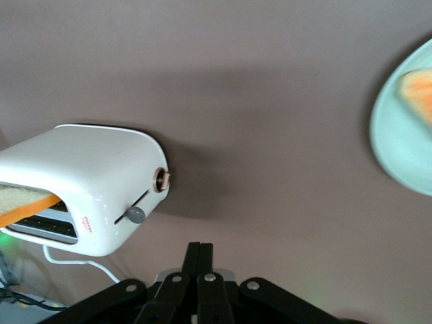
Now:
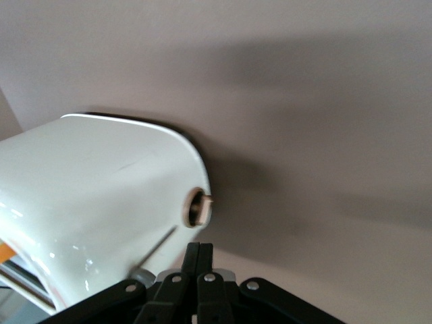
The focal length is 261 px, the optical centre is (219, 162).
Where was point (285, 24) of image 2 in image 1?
[205, 71]
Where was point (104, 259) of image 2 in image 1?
[113, 200]
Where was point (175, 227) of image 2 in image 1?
[149, 189]
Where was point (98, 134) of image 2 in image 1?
[92, 136]
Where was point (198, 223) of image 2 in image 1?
[162, 189]
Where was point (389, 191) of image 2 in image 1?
[268, 158]
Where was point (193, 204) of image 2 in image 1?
[158, 177]
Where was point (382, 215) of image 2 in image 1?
[267, 173]
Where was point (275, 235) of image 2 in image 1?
[212, 197]
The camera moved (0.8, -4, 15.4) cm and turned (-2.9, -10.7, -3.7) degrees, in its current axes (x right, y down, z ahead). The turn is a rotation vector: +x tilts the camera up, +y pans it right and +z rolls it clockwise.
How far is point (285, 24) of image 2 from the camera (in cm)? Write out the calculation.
Match in image 1: (205, 71)
Lens distortion: small
Without the rotation = (205, 71) rotated by (2.9, 10.7, 3.7) degrees = (261, 56)
Disparity in y = 56 - 24 = 32 px
Pixels from centre = 56 - 162 = -106 px
Depth = (focal length * move down - pixels from centre * move ahead) / disparity = (261 * (-4) - (-106) * 15.4) / 32 = (-1044 - (-1632.4)) / 32 = 588.4 / 32 = 18.4 cm
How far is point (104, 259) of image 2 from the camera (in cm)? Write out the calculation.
Match in image 1: (113, 200)
Lens distortion: small
Without the rotation = (113, 200) rotated by (2.9, 10.7, 3.7) degrees = (165, 180)
Disparity in y = 180 - 259 = -79 px
Pixels from centre = 180 - 162 = 18 px
Depth = (focal length * move down - pixels from centre * move ahead) / disparity = (261 * (-4) - 18 * 15.4) / (-79) = (-1044 - 277.2) / (-79) = -1321.2 / (-79) = 16.7 cm
